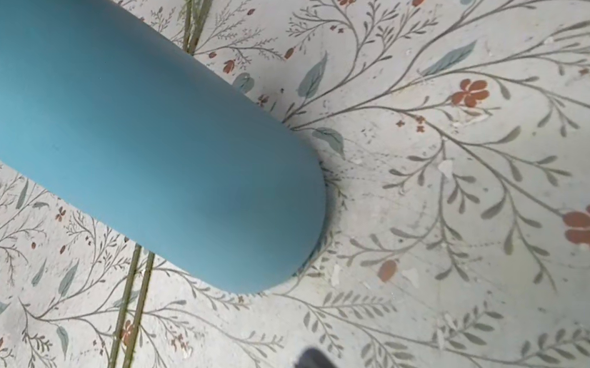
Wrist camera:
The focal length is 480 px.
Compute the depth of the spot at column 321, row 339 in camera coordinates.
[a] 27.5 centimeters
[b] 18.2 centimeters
a

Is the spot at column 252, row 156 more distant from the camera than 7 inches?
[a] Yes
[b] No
a

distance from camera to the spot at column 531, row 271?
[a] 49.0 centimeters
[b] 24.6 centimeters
b

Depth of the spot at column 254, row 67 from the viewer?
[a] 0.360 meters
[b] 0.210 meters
a

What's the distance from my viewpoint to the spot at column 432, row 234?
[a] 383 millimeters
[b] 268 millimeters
b

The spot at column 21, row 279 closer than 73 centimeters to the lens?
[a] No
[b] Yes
b

